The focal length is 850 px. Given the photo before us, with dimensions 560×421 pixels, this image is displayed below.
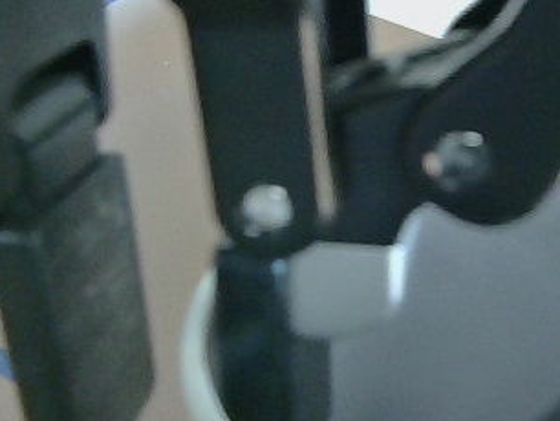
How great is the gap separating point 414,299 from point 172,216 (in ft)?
1.006

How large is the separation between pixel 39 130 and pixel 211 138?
1.8 cm

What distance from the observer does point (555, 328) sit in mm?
149

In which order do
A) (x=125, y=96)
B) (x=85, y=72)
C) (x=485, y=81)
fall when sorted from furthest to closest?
(x=125, y=96) > (x=85, y=72) > (x=485, y=81)

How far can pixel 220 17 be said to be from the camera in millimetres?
74

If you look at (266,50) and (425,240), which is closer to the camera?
(266,50)

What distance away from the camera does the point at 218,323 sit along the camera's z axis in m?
0.097

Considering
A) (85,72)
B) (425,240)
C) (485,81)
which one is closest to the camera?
(485,81)

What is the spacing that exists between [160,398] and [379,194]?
11.31 inches

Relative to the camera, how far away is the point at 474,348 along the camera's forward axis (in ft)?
0.498

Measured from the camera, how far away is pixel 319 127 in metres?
0.080

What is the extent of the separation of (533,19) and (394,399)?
3.82 inches

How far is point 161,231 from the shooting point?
0.433m

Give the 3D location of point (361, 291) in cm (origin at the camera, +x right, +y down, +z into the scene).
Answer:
(0.9, 0.9, 9.2)

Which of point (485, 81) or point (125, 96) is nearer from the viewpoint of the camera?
point (485, 81)

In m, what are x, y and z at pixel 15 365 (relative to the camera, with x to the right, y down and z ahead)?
(-0.028, 0.017, 0.099)

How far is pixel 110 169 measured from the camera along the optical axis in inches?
3.91

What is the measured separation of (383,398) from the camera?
5.89 inches

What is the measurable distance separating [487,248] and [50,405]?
3.04 inches

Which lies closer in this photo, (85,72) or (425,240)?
(85,72)

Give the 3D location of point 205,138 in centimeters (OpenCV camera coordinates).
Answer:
(-0.7, -0.7, 8.2)

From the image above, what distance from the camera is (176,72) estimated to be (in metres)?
0.558
